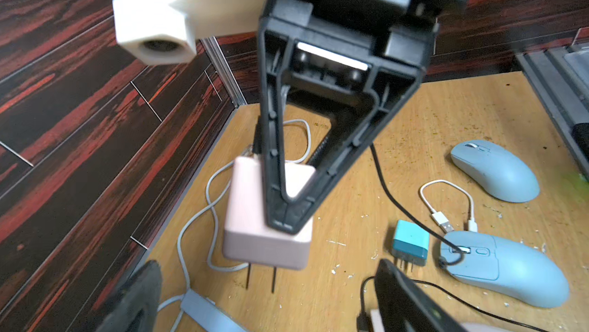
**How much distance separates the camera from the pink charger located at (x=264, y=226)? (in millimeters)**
Judging by eye, the pink charger located at (x=264, y=226) is 102 millimeters from the camera.

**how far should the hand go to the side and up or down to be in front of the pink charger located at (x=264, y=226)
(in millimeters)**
To line the gripper up with the pink charger located at (x=264, y=226), it should move 1 millimeter right and 9 millimeters up.

